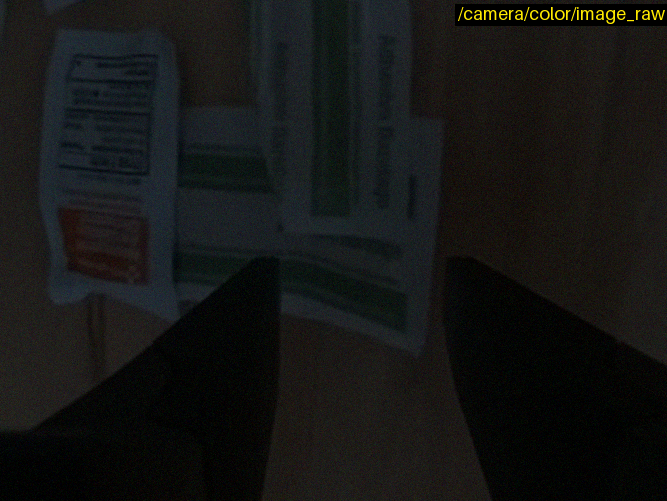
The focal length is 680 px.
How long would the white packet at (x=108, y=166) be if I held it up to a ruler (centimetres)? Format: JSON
{"estimate_cm": 5.6}
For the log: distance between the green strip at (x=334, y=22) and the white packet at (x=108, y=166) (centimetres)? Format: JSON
{"estimate_cm": 5.6}
